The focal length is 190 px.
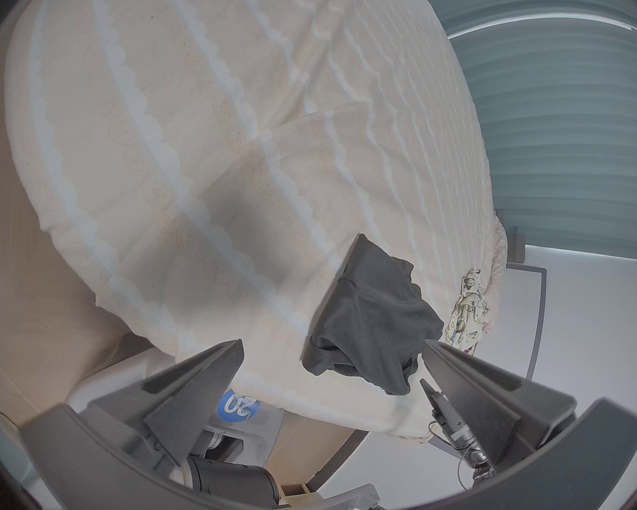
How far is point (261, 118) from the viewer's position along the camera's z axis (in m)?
0.144

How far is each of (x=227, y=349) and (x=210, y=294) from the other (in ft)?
0.250

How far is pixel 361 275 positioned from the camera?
0.689 feet

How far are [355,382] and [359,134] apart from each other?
349 millimetres

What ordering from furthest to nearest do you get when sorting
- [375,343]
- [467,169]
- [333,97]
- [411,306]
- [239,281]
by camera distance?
[467,169]
[411,306]
[375,343]
[333,97]
[239,281]

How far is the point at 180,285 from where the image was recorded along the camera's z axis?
0.417 feet

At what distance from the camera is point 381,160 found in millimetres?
242

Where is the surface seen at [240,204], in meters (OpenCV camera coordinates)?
(-0.062, -0.040, 0.147)

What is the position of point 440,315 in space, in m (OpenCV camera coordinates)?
(0.330, 0.168, 0.463)

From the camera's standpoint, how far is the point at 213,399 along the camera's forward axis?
0.221 ft

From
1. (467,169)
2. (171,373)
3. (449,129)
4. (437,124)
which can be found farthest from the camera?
(467,169)

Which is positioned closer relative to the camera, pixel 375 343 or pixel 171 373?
pixel 171 373

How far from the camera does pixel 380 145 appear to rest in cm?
23.8

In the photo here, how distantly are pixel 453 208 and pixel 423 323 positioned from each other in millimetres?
339

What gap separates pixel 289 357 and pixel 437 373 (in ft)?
0.503

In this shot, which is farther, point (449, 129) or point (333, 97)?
point (449, 129)

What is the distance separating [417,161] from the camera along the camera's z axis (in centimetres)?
30.5

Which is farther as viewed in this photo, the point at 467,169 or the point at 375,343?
the point at 467,169

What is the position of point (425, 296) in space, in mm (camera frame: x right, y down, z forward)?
(227, 90, 377)

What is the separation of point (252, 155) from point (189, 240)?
0.266 ft

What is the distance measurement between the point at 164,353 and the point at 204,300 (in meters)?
0.066

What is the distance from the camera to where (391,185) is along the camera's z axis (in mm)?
262

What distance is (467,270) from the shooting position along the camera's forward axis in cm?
60.9
